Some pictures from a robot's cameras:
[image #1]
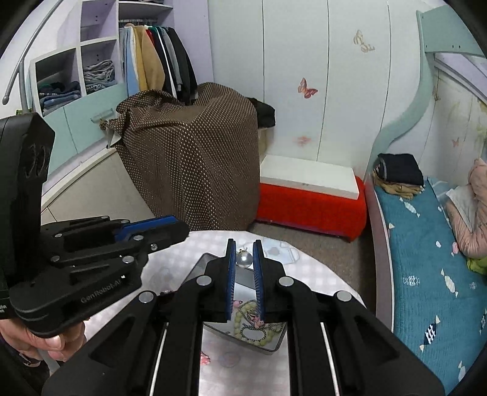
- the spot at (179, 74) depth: 911 mm.
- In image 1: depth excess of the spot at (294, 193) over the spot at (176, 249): 695 mm.
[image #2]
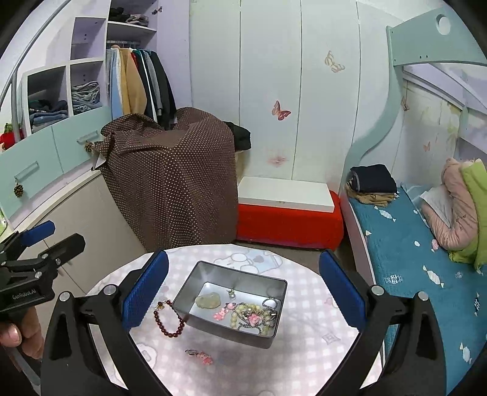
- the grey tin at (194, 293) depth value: 279 mm.
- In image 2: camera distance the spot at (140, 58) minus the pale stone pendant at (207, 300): 492 mm.
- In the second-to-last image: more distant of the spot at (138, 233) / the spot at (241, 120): The spot at (241, 120).
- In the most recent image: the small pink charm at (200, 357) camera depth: 194 mm.
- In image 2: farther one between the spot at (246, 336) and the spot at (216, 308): The spot at (216, 308).
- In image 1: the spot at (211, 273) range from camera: 84 mm.
